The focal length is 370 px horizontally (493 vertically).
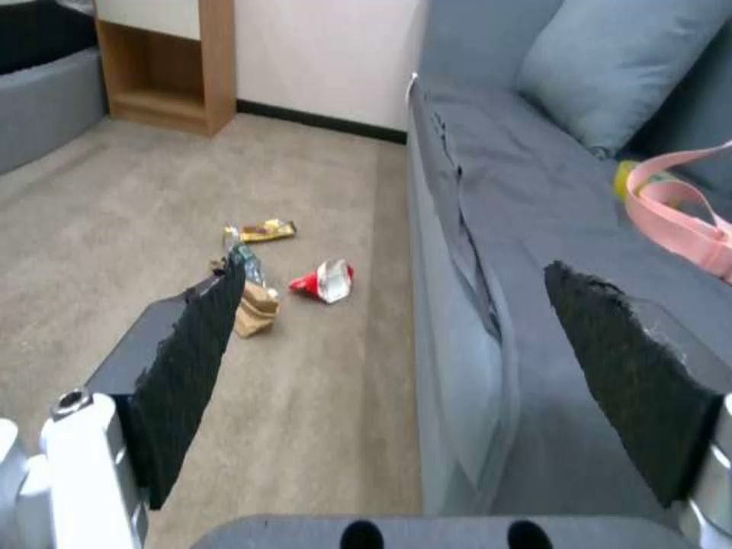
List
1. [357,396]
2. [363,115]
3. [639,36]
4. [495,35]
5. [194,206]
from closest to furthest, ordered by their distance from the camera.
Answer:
[357,396]
[639,36]
[194,206]
[495,35]
[363,115]

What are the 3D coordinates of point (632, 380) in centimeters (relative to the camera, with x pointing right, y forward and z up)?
(6.3, 8.8, -1.9)

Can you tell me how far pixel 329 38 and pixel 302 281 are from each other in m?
1.101

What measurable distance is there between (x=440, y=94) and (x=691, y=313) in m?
0.810

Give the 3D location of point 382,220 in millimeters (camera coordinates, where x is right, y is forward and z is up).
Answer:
(51, 1263, 143)

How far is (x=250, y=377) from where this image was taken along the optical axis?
28.50 inches

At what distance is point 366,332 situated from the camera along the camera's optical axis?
0.872 m

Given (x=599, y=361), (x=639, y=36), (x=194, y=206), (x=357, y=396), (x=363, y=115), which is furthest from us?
(x=363, y=115)

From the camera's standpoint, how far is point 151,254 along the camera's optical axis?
93.8 cm

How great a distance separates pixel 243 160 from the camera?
142.1 cm

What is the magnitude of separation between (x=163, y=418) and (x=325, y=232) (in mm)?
1079

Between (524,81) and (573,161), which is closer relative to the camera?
(573,161)

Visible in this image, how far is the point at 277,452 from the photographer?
24.69 inches

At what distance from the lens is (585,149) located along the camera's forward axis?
0.947 metres

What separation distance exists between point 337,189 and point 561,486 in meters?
1.129

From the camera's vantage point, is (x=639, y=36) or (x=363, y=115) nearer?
(x=639, y=36)

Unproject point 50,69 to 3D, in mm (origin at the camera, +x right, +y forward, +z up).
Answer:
(-1036, 1203, 511)

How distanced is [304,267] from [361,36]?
102.5 cm

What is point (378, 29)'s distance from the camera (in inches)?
64.36

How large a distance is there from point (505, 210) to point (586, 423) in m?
0.318

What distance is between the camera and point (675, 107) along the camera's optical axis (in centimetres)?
94.3

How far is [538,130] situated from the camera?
1.010 m

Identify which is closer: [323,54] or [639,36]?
[639,36]
